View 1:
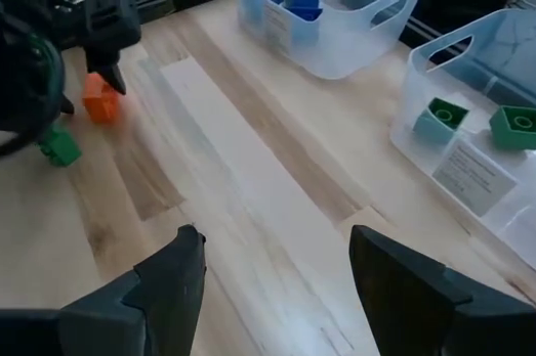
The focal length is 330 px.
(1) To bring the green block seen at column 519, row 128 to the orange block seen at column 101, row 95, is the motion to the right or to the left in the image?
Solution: left
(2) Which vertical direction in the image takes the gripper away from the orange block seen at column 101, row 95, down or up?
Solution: down
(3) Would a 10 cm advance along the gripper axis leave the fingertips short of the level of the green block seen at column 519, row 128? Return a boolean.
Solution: True
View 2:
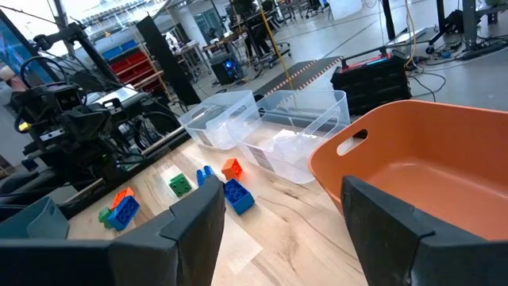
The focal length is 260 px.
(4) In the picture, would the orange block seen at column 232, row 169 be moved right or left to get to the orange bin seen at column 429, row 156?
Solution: right
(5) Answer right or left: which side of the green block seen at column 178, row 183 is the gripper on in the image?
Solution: right
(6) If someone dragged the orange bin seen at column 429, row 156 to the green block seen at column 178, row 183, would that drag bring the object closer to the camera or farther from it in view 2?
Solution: farther
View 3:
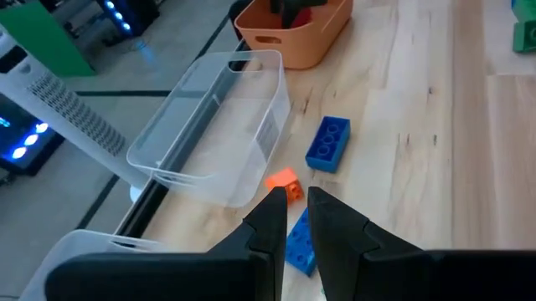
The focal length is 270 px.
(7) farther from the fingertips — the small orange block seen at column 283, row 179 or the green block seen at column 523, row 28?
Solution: green block
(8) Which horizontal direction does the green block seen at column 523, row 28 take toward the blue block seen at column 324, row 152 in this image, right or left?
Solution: left
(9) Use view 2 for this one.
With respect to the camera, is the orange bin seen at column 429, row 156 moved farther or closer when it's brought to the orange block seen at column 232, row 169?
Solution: farther
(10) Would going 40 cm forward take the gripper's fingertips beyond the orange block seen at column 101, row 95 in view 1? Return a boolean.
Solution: True
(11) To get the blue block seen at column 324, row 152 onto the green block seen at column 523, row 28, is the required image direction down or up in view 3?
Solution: up
